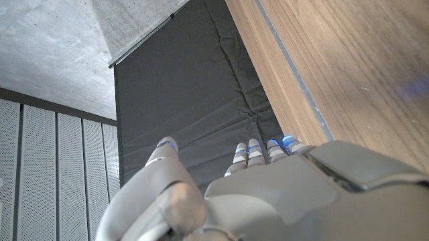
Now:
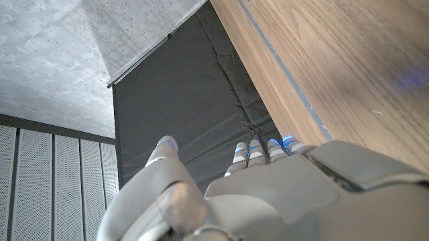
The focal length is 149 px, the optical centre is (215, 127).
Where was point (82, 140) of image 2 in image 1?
[85, 120]
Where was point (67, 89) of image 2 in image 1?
[68, 67]
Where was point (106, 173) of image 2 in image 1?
[108, 156]
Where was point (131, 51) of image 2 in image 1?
[132, 30]
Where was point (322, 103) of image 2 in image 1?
[316, 84]
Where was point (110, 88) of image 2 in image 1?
[111, 68]
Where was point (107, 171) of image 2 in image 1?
[109, 154]
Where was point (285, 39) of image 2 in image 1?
[285, 17]
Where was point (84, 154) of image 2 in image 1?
[87, 135]
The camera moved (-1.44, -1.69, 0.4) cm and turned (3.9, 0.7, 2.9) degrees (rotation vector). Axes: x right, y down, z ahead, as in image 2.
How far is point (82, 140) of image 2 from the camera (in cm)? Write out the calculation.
Match in image 1: (85, 120)
Lens distortion: small
With the camera's turn undone = (85, 120) rotated by (-3.9, -0.7, -2.9) degrees = (82, 137)
Shift in y = 137 - 140 = -3 px, too small to triangulate
Depth by eye ≈ 152.1 cm
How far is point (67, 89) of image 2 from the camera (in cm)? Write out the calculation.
Match in image 1: (68, 67)
Lens distortion: small
With the camera's turn undone = (68, 67) rotated by (-3.9, -0.7, -2.9) degrees = (65, 85)
Shift in y = 85 - 89 = -4 px, too small to triangulate
Depth by eye ≈ 109.1 cm
